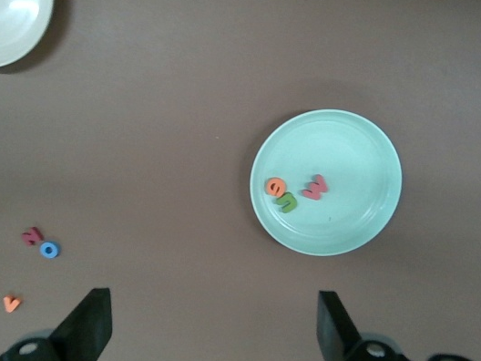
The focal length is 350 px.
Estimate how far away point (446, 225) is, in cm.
49.4
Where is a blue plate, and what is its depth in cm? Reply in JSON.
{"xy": [336, 145], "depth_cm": 47.3}
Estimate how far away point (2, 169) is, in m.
0.500
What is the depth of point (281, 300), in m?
0.524
